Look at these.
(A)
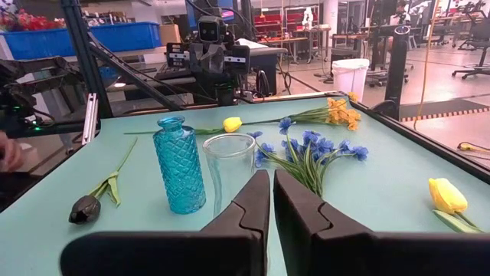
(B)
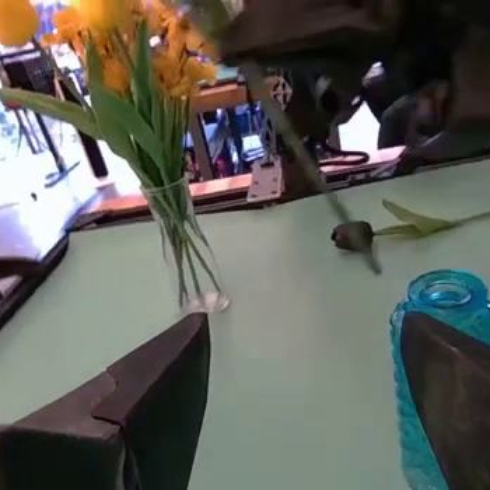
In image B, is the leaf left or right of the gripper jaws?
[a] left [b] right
a
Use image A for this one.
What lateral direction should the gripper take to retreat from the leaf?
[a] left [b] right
a
